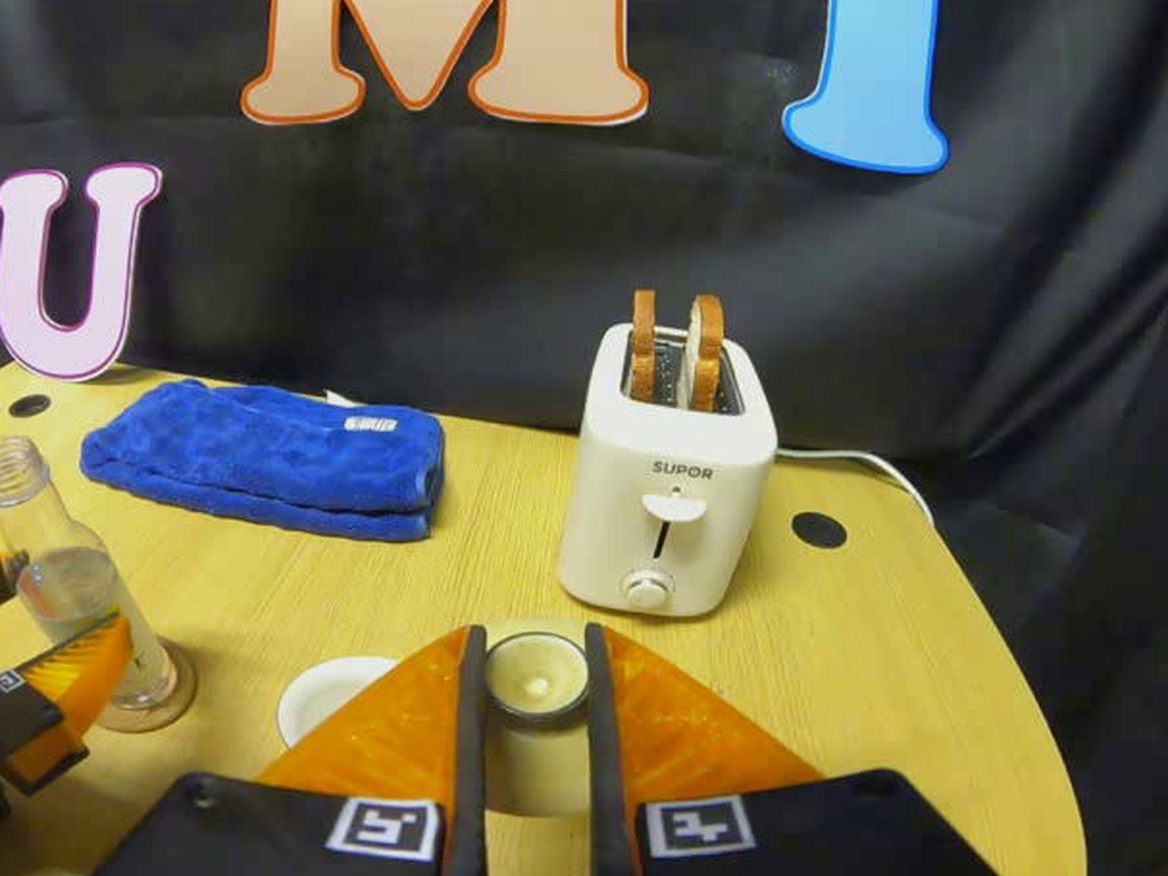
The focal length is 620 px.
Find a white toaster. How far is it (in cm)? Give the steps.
Pixel: (668, 474)
Edge pixels: (577, 459), (761, 490)
Size in pixels = √((761 − 577)² + (490 − 459)²) = 187 px
True size ≈ 11.6 cm
Distance = focal length × true size / size in pixels = 620 × 11.6 / 187 = 38.5 cm
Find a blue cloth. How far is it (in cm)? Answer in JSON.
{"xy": [283, 459], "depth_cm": 50.9}
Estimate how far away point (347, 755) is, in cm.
8.4
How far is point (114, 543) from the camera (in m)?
0.401
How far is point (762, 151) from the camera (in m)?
0.502
